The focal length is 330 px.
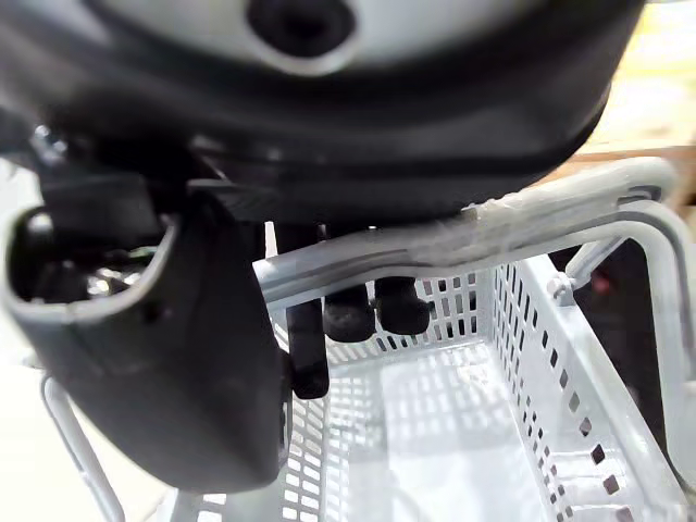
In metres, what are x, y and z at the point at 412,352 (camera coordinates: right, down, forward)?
(0.068, 0.101, 0.376)

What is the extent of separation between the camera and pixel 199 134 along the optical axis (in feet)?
0.160

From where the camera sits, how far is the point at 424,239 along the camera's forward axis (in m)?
0.087

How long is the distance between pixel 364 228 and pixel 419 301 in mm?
40

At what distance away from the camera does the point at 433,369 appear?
14.07 inches

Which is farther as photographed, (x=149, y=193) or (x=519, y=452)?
(x=519, y=452)

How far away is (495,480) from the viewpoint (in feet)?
0.919

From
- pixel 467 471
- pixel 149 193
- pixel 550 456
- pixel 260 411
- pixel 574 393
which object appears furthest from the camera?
pixel 467 471

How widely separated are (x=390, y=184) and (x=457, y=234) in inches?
1.64

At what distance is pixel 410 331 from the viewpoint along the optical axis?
12.0cm

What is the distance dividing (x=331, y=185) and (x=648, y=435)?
15.9cm

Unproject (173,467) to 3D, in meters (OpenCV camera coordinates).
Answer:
(-0.036, 0.040, 0.065)

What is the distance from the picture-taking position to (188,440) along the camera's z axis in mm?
60

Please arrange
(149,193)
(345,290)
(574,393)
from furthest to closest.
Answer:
(574,393)
(345,290)
(149,193)

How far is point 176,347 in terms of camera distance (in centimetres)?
4.9

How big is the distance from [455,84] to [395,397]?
1.154ft

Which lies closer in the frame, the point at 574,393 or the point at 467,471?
the point at 574,393

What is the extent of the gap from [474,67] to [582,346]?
0.530ft

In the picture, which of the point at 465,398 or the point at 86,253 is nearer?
the point at 86,253

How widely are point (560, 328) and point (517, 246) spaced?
101 millimetres

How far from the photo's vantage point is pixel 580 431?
16.7 centimetres

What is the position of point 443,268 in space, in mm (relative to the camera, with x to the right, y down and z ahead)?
(27, 1, 98)

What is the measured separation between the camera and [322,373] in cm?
11.8
